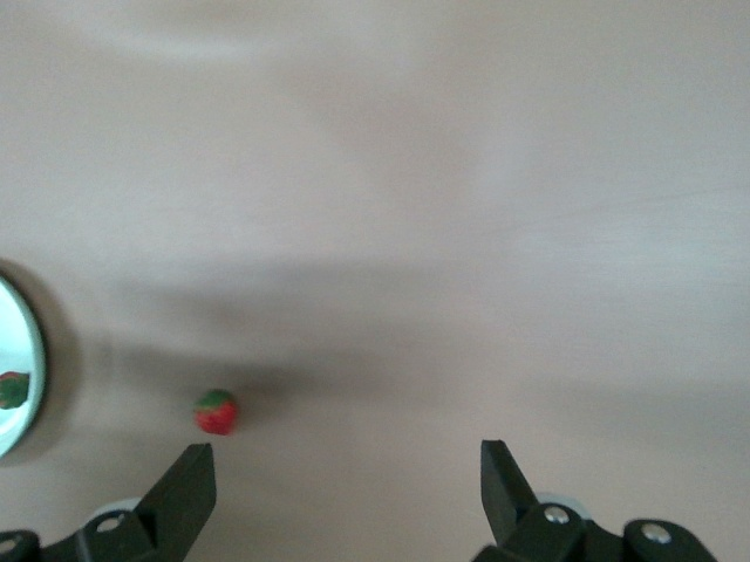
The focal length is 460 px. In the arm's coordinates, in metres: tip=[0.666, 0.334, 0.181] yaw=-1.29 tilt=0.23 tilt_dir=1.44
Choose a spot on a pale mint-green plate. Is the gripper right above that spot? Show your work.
Pale mint-green plate: pixel (21, 345)
Where the gripper would land: (413, 355)
Error right in the picture: about -0.348 m
Error up in the picture: about 0.002 m
Picture right, in the arm's axes = (cos(yaw), sin(yaw)) = (cos(-1.29), sin(-1.29)) = (0.277, -0.961)
Picture up, in the arm's axes = (-sin(yaw), cos(yaw)) = (0.961, 0.277)
Move = error right * picture right + error up * picture up = -0.348 * (0.277, -0.961) + 0.002 * (0.961, 0.277) = (-0.094, 0.335) m
New position = tip + move = (0.666, 0.334) + (-0.094, 0.335) = (0.572, 0.669) m
Length of the move = sqrt((-0.094)^2 + 0.335^2) = 0.348 m
Lined up (within 0.02 m)? 0.348 >= 0.02, so no
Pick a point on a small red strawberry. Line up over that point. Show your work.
Small red strawberry: pixel (215, 410)
Where the gripper would land: (413, 355)
Error right in the picture: about -0.155 m
Error up in the picture: about -0.045 m
Picture right, in the arm's axes = (cos(yaw), sin(yaw)) = (cos(-1.29), sin(-1.29)) = (0.277, -0.961)
Picture up, in the arm's axes = (-sin(yaw), cos(yaw)) = (0.961, 0.277)
Move = error right * picture right + error up * picture up = -0.155 * (0.277, -0.961) + (-0.045) * (0.961, 0.277) = (-0.086, 0.136) m
New position = tip + move = (0.666, 0.334) + (-0.086, 0.136) = (0.580, 0.470) m
Length of the move = sqrt((-0.086)^2 + 0.136^2) = 0.161 m
Lined up already (within 0.02 m)? 0.161 >= 0.02, so no
